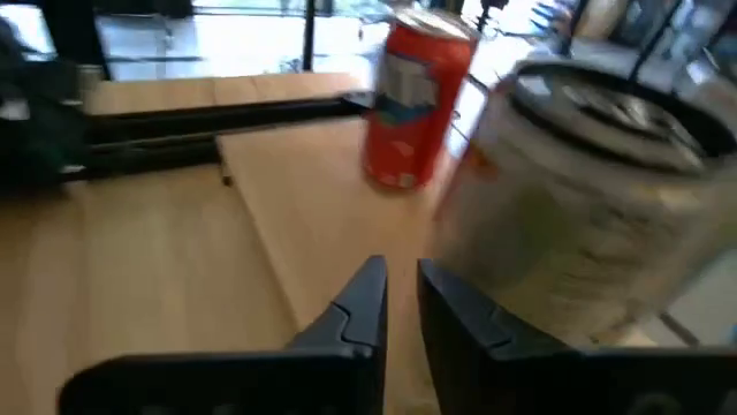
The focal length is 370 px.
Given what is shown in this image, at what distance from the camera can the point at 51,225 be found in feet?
0.89

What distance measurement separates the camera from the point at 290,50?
2.71 m

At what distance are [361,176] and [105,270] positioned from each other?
19.4 cm

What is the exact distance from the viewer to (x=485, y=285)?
15.3 cm

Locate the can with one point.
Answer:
(563,197)

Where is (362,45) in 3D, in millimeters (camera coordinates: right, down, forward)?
(-115, -1330, 3027)

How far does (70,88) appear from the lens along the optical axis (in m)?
0.35

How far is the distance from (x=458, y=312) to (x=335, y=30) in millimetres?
3441

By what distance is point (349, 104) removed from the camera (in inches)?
17.51

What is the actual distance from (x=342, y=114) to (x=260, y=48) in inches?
100.73

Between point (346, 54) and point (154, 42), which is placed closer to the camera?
point (154, 42)

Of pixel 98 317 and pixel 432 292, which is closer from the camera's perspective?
pixel 432 292

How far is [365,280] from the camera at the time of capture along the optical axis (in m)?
0.09

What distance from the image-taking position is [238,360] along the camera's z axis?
34 mm

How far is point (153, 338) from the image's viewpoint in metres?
0.23

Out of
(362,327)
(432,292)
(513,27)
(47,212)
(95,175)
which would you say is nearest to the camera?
(362,327)

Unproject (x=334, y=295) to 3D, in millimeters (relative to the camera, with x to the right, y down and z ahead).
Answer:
(-25, 51, 220)

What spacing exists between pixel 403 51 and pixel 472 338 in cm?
20.6
